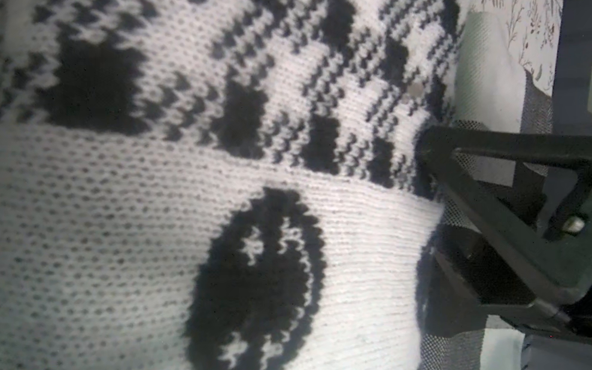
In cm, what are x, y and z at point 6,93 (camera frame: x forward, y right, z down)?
(7.6, -6.2, -1.9)

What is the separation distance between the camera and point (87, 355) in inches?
3.21

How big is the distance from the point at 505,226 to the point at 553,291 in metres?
0.026

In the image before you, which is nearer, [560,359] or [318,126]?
[318,126]

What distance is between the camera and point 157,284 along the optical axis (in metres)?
0.094

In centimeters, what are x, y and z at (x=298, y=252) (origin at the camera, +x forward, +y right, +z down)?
(13.6, -0.1, 2.1)

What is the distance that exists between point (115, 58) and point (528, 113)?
1.440 feet

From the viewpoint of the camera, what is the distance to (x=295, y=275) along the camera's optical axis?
136mm

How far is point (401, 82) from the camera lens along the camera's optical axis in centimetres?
18.1

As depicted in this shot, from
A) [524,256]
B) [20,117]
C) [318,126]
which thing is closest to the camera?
[20,117]

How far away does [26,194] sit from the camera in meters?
0.074

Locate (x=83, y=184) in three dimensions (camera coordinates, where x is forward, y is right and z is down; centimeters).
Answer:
(7.9, -4.6, 0.0)

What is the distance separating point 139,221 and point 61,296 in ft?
0.076

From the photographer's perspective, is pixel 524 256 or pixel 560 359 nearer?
pixel 524 256

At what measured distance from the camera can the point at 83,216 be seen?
8.0cm

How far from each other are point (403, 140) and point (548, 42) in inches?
17.81

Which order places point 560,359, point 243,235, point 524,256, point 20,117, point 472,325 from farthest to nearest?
point 560,359, point 472,325, point 524,256, point 243,235, point 20,117

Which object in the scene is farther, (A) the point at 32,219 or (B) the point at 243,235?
(B) the point at 243,235

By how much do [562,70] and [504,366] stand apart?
39.0 centimetres

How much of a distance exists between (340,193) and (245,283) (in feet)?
0.168

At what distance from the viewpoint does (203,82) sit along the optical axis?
98mm

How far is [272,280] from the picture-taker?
12.7cm

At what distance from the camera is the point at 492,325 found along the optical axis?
0.422 metres
